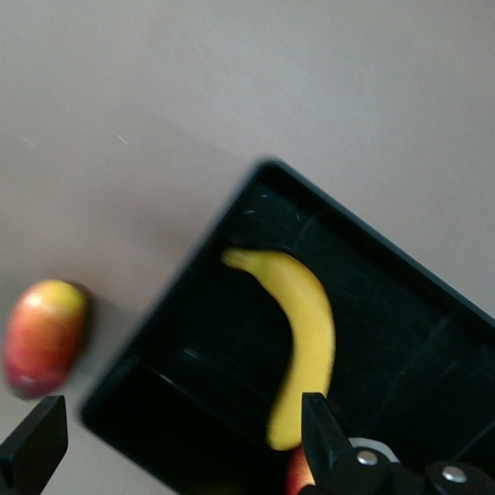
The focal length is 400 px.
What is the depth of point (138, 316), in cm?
38.5
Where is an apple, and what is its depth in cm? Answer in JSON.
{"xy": [297, 476], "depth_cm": 34.6}
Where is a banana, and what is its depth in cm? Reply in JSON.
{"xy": [305, 330], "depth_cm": 32.7}
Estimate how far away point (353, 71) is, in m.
0.315
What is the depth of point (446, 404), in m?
0.363
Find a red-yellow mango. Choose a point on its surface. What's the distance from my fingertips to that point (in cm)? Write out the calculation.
Where the fingertips would meet: pixel (186, 403), depth ≈ 16.4 cm
Red-yellow mango: pixel (42, 336), depth ≈ 34.7 cm
Ahead = object depth - fingertip depth = 34.7 - 16.4 = 18.3 cm
Right of the fingertips ≈ -13.7 cm
Down from the fingertips ≈ 1.2 cm
Straight-line distance = sqrt(ahead^2 + right^2 + down^2) = sqrt(18.3^2 + (-13.7)^2 + 1.2^2) = 22.9 cm
